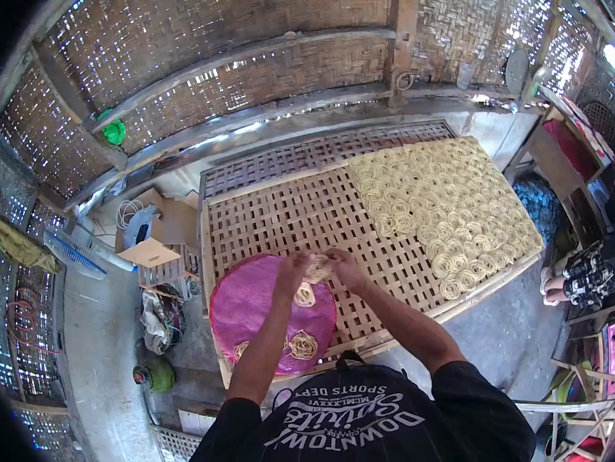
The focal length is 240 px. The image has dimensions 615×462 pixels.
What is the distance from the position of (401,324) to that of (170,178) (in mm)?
1063

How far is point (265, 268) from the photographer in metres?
0.668

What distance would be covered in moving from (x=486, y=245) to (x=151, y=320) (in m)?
1.747

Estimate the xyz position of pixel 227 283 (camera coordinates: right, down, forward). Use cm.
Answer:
(-24.0, 15.6, 66.3)

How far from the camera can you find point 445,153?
787mm

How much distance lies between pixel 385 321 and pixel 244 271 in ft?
1.380

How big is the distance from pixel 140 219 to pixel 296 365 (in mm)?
914

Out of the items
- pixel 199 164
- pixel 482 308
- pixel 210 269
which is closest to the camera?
pixel 210 269

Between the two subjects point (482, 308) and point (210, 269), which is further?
point (482, 308)

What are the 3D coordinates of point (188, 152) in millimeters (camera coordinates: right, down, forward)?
(-542, -347, 929)

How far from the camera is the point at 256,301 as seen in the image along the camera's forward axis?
0.632m

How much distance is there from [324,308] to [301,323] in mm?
75

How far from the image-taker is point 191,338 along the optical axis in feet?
4.140

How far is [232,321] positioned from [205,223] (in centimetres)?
35.1

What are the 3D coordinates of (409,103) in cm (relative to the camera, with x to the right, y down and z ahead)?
(47.9, -61.3, 93.2)

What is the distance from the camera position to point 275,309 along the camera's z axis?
46.6 cm

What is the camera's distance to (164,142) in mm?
866

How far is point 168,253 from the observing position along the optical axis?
97.1cm

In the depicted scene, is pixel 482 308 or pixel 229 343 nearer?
pixel 229 343

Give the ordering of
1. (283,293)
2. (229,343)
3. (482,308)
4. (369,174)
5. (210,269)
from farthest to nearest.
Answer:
(482,308), (369,174), (210,269), (229,343), (283,293)

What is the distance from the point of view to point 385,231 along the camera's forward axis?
0.693 m

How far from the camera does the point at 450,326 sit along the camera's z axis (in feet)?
3.620

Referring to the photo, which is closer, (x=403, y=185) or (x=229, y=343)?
(x=229, y=343)
